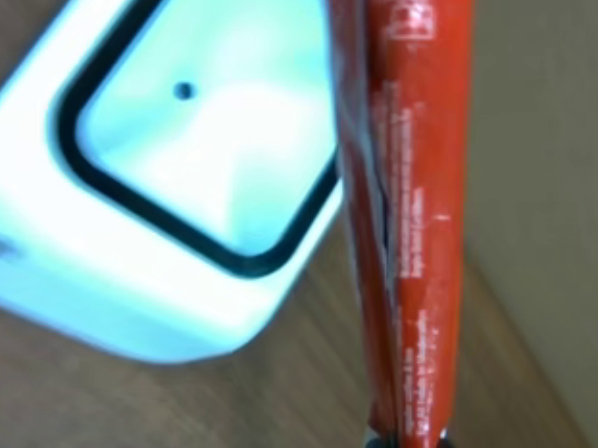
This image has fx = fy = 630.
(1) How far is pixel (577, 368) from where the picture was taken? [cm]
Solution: Roughly 38.9 centimeters.
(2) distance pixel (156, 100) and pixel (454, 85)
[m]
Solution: That's roughly 0.102 meters.
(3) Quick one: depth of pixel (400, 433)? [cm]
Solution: It's roughly 8.2 centimeters from the lens.
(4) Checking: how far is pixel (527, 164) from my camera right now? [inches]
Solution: 11.4 inches.
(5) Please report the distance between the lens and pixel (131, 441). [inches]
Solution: The camera is 8.8 inches from pixel (131, 441).
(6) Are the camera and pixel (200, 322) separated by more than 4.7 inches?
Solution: Yes.
